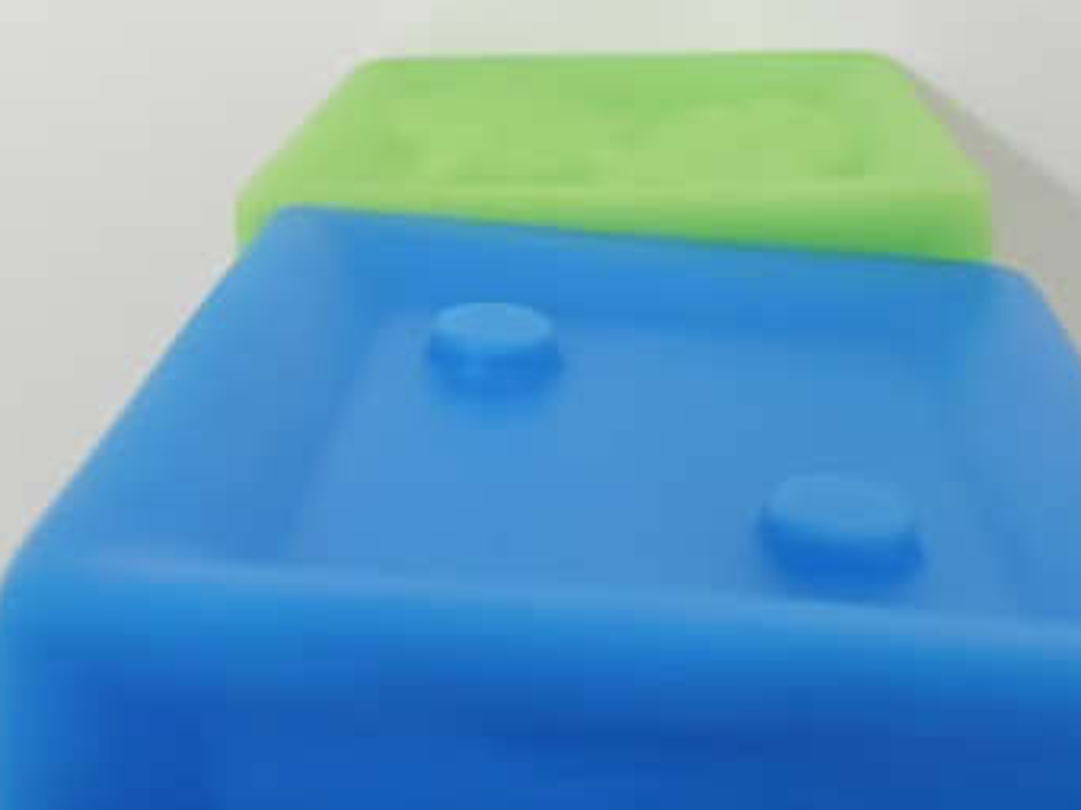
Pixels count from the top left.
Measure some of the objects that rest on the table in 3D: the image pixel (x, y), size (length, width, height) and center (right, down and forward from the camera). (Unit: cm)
1. green plastic box: [805, 151], [5.1, 0.6, 5.0], [0.6, -2.3, 13.1] cm

